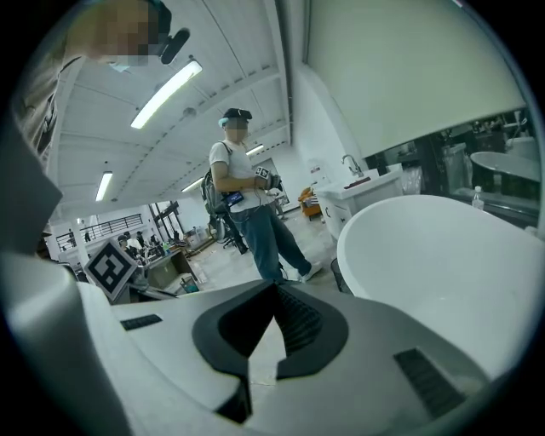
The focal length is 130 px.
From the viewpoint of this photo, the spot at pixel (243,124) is eighty-four centimetres away.
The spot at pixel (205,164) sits three hundred eighty-six centimetres from the camera.
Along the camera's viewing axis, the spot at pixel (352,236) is fifty-two centimetres out.
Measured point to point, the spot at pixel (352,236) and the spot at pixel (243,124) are one hundred two centimetres apart.
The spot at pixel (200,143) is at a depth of two hundred seventy-five centimetres.
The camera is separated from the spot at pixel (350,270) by thirty-six centimetres.
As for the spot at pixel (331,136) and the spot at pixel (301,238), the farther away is the spot at pixel (301,238).
